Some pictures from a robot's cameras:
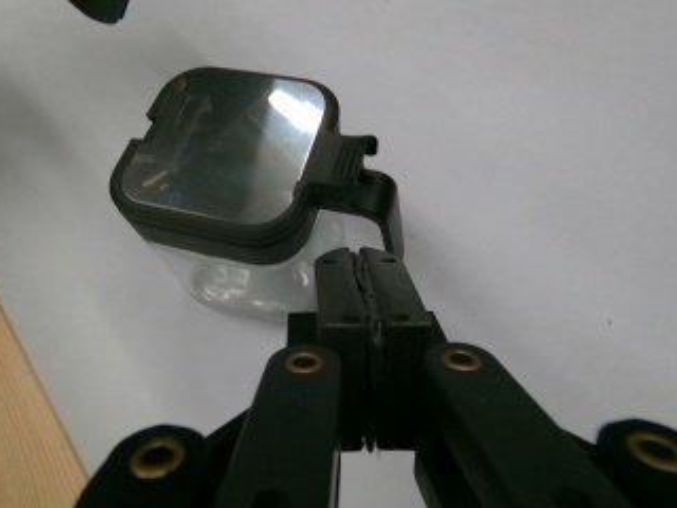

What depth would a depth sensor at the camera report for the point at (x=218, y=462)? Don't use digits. Sixty millimetres
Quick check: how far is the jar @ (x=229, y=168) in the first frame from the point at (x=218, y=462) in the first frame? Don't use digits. One hundred eighteen millimetres
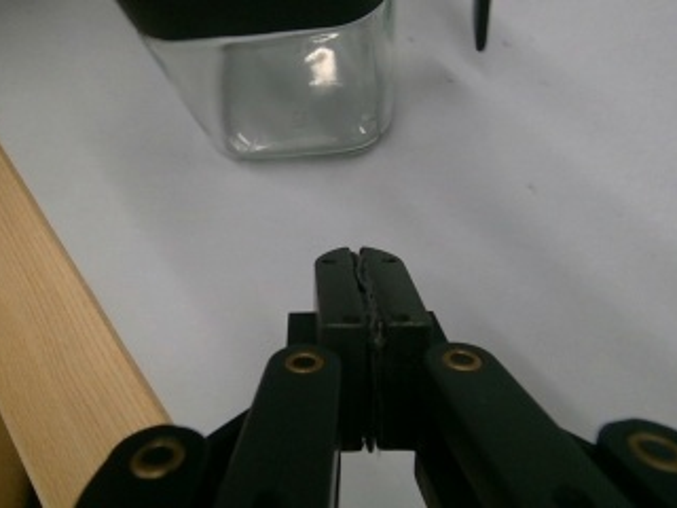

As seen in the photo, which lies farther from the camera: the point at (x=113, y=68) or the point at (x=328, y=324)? The point at (x=113, y=68)
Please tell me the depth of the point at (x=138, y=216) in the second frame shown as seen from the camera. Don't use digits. One hundred eighty-three millimetres
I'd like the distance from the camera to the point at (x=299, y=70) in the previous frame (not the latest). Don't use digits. Three hundred seven millimetres
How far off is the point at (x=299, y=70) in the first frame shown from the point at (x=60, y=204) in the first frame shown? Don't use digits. One hundred seventy-three millimetres
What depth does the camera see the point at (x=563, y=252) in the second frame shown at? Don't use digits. One hundred sixty-three millimetres
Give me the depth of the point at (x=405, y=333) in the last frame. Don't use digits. Seventy-eight millimetres
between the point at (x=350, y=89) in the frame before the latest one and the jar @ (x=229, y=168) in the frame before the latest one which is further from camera The point at (x=350, y=89) in the frame before the latest one
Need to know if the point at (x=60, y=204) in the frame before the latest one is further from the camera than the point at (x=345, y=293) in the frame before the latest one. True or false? True
